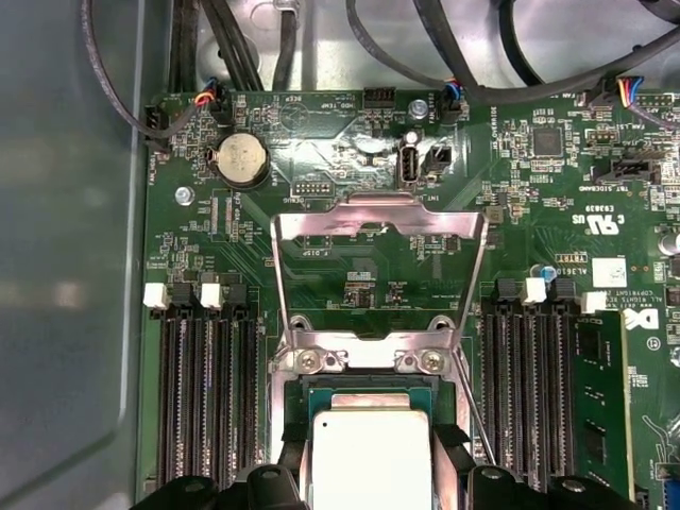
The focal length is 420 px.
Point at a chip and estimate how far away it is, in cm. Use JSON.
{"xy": [546, 137], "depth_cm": 16.8}
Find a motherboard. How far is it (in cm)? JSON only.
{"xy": [570, 342], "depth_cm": 15.7}
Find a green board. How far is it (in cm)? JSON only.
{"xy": [523, 159], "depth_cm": 16.8}
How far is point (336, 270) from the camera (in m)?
0.166
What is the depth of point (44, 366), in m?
0.117
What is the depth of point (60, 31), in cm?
12.5
